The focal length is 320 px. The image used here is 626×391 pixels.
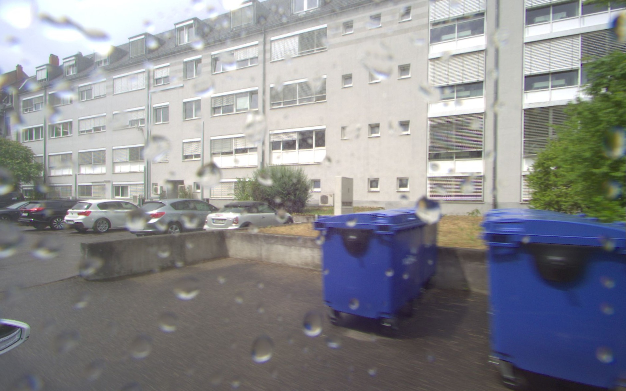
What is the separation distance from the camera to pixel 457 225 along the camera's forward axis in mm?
10653

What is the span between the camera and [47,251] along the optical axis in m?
8.59

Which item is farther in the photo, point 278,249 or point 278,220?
point 278,220

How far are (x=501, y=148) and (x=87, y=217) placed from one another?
63.7 feet

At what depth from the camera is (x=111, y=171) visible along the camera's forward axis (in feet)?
95.5

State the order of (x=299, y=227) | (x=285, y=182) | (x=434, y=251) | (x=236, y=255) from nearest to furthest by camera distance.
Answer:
(x=434, y=251) < (x=236, y=255) < (x=299, y=227) < (x=285, y=182)

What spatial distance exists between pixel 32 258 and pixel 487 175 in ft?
58.6

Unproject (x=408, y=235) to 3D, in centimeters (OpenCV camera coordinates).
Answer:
(105, 36, 355)

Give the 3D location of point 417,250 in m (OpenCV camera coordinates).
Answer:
(1.24, 0.56, 3.81)

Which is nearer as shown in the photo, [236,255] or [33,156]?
[236,255]

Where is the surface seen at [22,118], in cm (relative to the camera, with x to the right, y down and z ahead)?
(-3279, -905, 3605)

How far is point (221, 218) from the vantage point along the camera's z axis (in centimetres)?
1054

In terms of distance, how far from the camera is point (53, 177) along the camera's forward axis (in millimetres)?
33001

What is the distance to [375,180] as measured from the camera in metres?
18.8

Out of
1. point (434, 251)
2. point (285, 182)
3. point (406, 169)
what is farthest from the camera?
point (406, 169)

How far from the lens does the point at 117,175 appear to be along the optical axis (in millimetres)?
28773

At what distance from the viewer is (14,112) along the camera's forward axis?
36.4 m

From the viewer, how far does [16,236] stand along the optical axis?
38.3ft

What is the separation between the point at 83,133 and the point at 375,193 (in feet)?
96.0

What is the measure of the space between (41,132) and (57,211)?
91.0 ft

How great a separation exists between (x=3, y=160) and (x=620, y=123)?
41.6 m

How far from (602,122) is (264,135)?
18226 mm
